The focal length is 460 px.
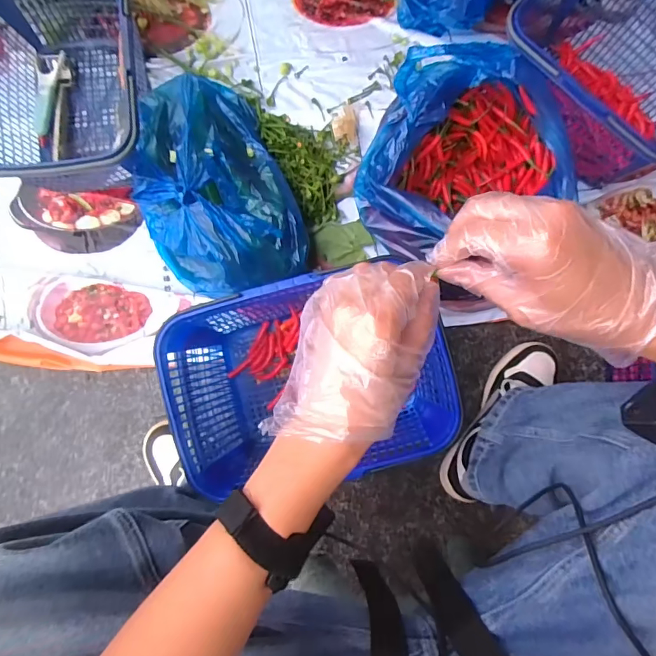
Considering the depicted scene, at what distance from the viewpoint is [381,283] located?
1.024 ft

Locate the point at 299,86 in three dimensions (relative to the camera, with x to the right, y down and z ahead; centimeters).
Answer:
(-4.9, -41.5, 79.3)

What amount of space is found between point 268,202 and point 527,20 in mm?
577

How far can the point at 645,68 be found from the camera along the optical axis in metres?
0.764

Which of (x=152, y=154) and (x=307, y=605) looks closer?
(x=307, y=605)

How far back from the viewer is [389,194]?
0.640 metres

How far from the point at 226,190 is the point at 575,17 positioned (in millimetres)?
660

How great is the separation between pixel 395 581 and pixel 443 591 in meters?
0.278

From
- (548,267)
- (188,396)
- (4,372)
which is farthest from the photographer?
(4,372)

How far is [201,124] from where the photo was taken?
65.9 cm

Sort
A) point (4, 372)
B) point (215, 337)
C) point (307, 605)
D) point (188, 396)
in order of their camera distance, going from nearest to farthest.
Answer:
1. point (307, 605)
2. point (188, 396)
3. point (215, 337)
4. point (4, 372)

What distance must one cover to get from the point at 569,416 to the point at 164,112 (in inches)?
27.58

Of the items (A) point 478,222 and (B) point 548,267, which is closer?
(B) point 548,267

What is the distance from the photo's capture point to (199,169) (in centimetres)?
63.3

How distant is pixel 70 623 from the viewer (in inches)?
11.87

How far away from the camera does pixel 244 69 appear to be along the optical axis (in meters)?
0.792

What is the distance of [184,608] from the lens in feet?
0.866

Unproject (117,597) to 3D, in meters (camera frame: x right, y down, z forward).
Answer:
(-0.151, 0.193, 0.330)

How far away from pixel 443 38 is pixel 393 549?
0.872 m

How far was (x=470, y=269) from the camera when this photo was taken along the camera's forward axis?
0.318m

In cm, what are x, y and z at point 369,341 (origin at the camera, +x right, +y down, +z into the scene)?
(2.7, 0.9, 29.9)

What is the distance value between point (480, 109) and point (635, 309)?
554mm
